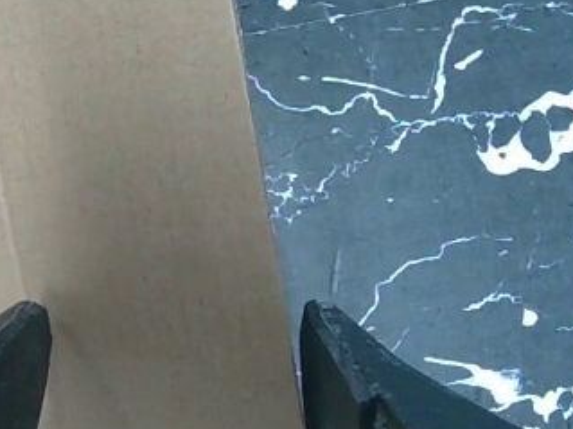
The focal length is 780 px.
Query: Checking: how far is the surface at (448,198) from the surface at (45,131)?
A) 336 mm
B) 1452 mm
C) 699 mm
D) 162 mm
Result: D)
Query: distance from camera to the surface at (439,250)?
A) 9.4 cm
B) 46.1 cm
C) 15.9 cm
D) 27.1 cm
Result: D)
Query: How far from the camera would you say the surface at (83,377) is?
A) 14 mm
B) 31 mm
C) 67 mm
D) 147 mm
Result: D)
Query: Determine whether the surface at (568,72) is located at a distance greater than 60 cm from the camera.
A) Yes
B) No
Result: B)
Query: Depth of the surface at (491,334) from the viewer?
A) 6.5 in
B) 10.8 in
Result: B)
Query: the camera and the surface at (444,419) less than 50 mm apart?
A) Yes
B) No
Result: B)
